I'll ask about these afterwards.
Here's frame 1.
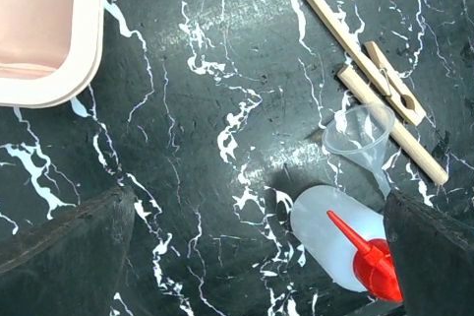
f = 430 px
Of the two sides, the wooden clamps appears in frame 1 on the right.
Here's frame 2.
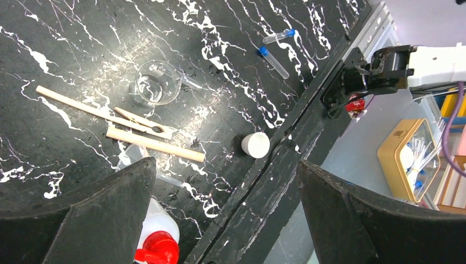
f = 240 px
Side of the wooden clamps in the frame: left.
